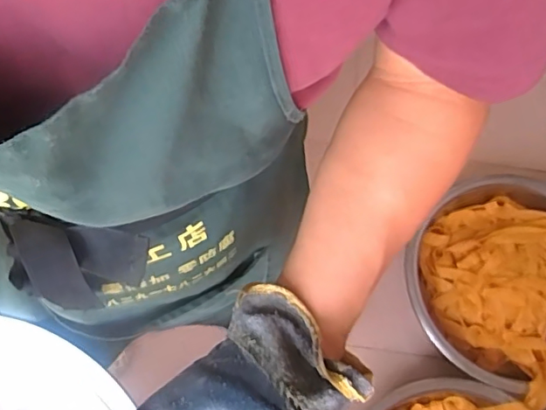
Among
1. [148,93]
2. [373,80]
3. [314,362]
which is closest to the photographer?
[148,93]

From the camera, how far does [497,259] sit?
137.2 centimetres

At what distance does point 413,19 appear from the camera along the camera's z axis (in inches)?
11.64

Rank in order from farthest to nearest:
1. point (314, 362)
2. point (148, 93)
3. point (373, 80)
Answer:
1. point (373, 80)
2. point (314, 362)
3. point (148, 93)

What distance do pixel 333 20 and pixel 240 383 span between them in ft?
0.676

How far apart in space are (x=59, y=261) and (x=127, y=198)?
86mm

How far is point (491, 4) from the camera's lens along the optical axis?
287 mm

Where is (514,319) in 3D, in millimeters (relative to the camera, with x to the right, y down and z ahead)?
(549, 277, 1325)

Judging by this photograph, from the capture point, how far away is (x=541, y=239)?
141.9 centimetres

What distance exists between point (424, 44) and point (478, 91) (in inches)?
1.79

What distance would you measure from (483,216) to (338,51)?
129.5 centimetres

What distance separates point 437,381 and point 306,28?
1216 millimetres

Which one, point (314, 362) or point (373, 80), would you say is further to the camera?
point (373, 80)

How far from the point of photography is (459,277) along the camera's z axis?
4.550 feet

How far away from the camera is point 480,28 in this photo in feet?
0.977

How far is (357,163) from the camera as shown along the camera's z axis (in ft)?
1.221

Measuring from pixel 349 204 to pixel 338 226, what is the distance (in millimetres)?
16

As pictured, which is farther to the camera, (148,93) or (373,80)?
(373,80)

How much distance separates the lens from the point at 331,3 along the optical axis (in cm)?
25.0

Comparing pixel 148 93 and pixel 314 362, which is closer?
pixel 148 93

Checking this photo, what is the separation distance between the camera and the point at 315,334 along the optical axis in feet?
1.095

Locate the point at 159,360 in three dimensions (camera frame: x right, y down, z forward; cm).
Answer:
(-16.6, 22.7, 73.2)

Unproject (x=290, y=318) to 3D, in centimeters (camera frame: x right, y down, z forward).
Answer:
(1.0, 7.5, 34.6)
